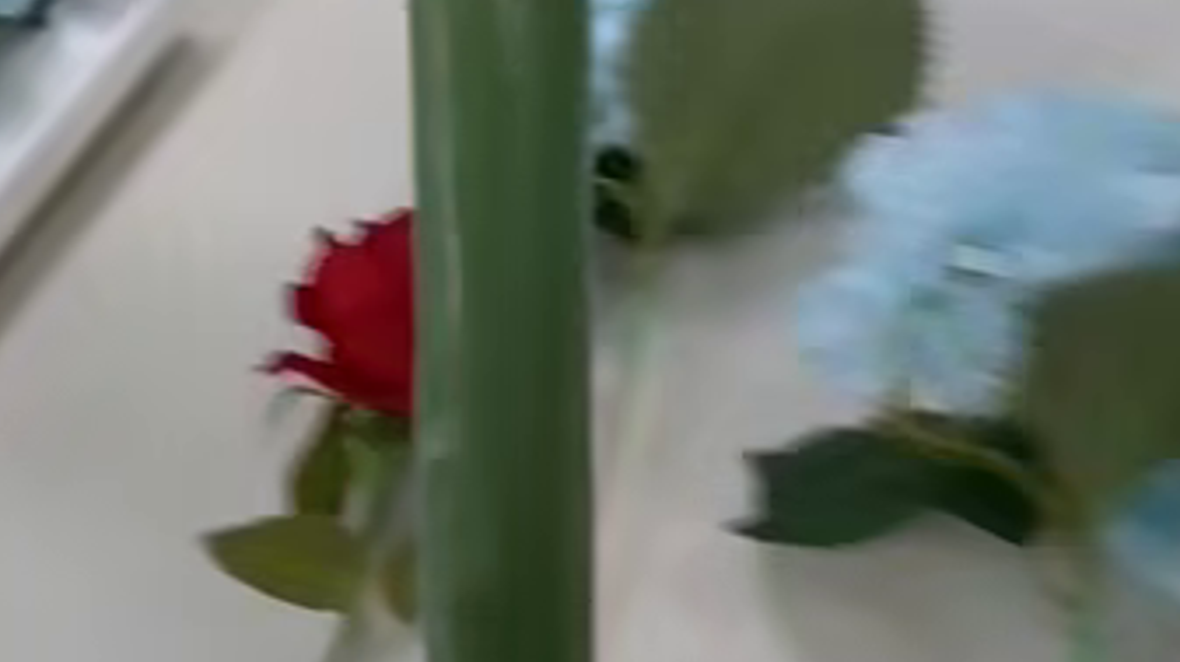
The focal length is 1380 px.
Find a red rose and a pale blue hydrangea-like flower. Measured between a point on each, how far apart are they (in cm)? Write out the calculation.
Red rose: pixel (362, 306), depth ≈ 44.2 cm
Pale blue hydrangea-like flower: pixel (947, 243), depth ≈ 28.0 cm
Gap in the image plane ≈ 13.5 cm
Depth gap = 44.2 − 28.0 = 16.2 cm
Distance = √(gap in the image plane² + depth gap²) = √(13.5² + 16.2²) = 21.1 cm
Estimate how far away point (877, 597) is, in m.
0.38
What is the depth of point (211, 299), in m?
0.59
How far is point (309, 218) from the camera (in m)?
0.58
